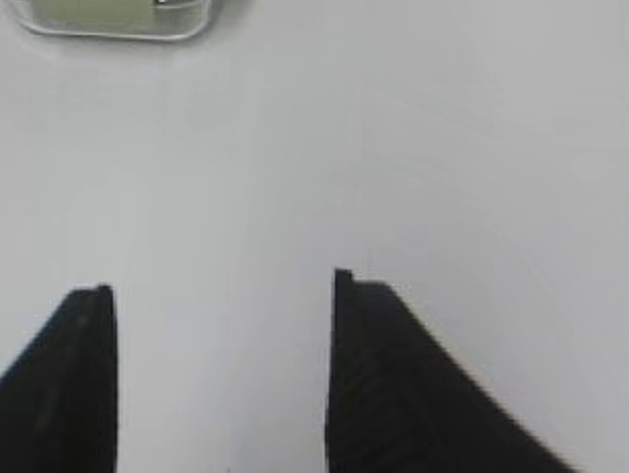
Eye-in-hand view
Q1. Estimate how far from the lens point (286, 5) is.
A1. approximately 430 millimeters

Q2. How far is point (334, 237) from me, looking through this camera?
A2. approximately 379 millimeters

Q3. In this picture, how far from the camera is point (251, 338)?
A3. approximately 359 millimeters

